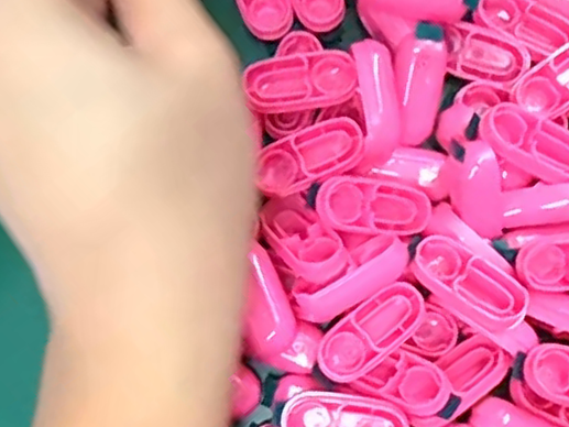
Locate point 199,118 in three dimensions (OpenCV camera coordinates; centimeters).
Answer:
(-1.8, -2.1, 15.6)

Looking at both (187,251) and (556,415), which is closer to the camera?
(187,251)

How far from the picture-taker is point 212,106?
160mm

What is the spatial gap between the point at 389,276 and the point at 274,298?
3.3 centimetres

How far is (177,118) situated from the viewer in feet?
0.494

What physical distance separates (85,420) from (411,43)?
0.441ft

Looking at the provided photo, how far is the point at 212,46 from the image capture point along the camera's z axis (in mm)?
167

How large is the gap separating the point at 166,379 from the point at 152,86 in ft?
0.199

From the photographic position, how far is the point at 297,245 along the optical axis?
20.0 cm

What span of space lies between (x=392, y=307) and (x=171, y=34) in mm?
95

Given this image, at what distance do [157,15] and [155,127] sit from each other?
34mm

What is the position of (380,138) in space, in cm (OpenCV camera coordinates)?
(2.7, -2.2, 20.3)

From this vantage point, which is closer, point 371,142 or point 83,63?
point 83,63

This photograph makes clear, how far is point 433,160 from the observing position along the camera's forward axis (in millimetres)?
213

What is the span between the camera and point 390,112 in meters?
0.204

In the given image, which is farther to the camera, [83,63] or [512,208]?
[512,208]

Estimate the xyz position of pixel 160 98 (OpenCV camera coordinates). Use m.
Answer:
(-0.026, -0.024, 0.149)

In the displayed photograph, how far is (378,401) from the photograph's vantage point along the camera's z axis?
0.192m

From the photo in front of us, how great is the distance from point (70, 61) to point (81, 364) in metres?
0.065

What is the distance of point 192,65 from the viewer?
0.158 meters

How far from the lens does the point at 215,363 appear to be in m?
0.155
